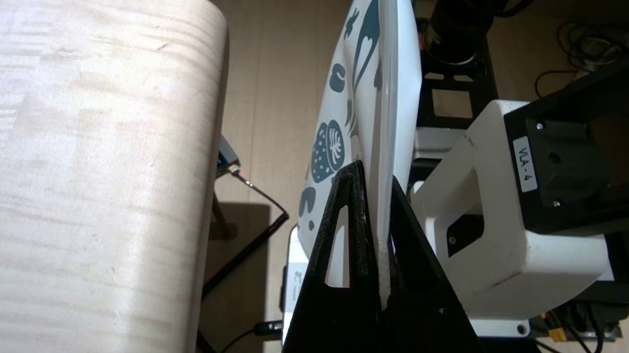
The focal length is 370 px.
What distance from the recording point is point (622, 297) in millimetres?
417

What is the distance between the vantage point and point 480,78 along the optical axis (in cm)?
58.9

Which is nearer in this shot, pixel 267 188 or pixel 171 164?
pixel 171 164

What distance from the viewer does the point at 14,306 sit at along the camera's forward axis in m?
0.227

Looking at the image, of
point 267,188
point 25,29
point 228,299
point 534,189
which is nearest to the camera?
point 534,189

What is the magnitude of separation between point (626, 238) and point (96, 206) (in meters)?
0.578

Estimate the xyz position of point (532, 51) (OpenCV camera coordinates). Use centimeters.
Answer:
(87.3, -50.2, 145.9)

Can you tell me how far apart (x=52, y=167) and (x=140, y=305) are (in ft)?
0.388

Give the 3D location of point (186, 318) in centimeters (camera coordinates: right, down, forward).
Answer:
(-8.9, 9.9, 25.9)

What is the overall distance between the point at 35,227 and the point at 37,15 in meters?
0.189

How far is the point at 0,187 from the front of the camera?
0.843 feet

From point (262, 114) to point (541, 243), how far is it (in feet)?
3.423

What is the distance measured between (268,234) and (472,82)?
0.663 meters

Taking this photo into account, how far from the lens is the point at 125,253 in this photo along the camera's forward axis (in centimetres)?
24.8

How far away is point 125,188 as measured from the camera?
10.50 inches

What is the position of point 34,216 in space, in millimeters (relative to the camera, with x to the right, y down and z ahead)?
(-184, 27, 251)

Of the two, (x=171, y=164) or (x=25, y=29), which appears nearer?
(x=171, y=164)

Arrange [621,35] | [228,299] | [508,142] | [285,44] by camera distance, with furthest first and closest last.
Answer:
[621,35], [285,44], [228,299], [508,142]

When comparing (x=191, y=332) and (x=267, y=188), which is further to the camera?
(x=267, y=188)

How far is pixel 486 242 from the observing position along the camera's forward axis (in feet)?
0.922

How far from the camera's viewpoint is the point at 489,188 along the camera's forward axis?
0.285m

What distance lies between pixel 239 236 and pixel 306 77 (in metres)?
0.593

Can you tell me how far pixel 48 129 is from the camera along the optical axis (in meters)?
0.279
